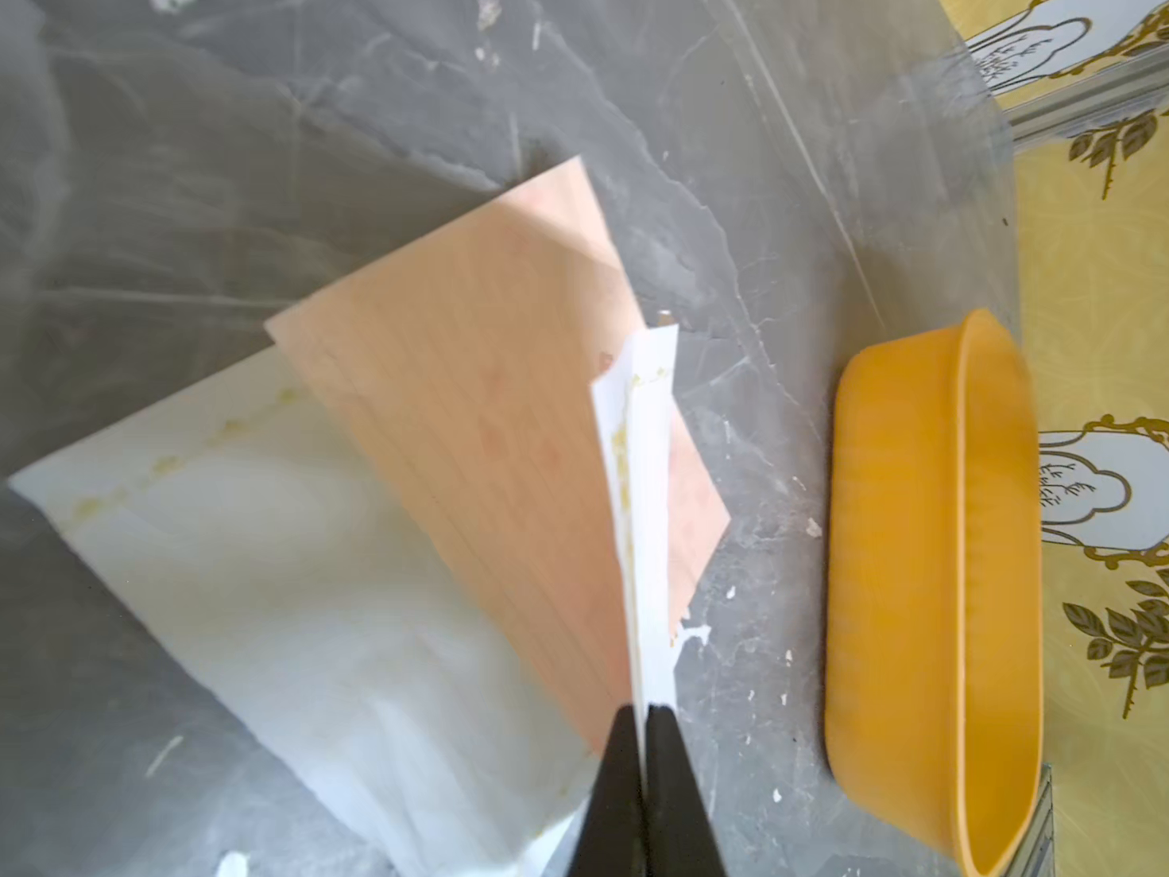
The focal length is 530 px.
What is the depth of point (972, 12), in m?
0.51
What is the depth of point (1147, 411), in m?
0.58
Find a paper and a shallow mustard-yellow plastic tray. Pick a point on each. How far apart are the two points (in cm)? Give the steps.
Paper: pixel (226, 510), depth ≈ 10.3 cm
Shallow mustard-yellow plastic tray: pixel (935, 692), depth ≈ 21.3 cm
Offset in the image plane ≈ 21.7 cm
Depth offset = 21.3 - 10.3 = 11.0 cm
Distance = sqrt(offset in the image plane^2 + depth offset^2) = sqrt(21.7^2 + 11.0^2) = 24.3 cm
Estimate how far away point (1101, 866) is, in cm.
59.4
